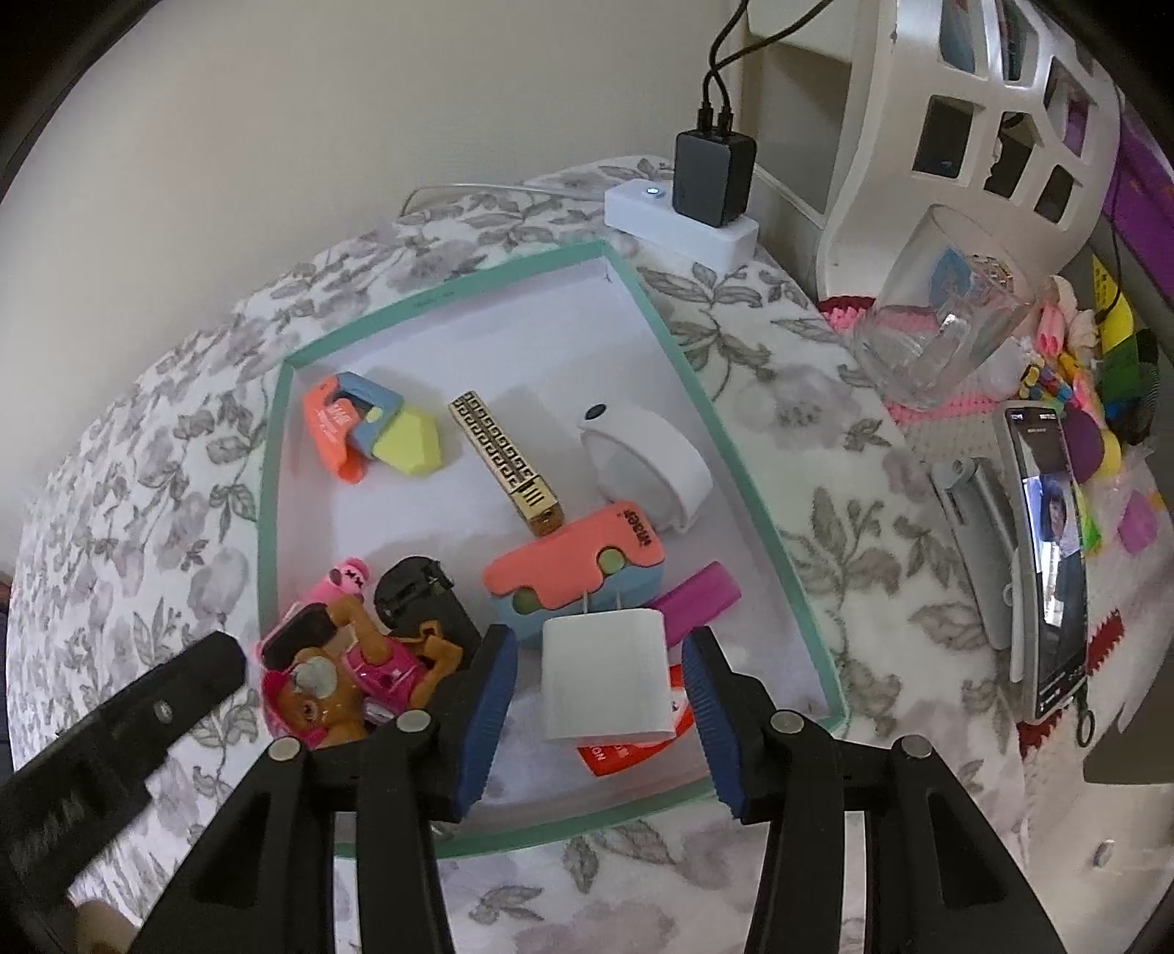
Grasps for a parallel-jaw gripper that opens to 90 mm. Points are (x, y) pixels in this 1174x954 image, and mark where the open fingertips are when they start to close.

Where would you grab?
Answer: [[326, 492], [412, 388]]

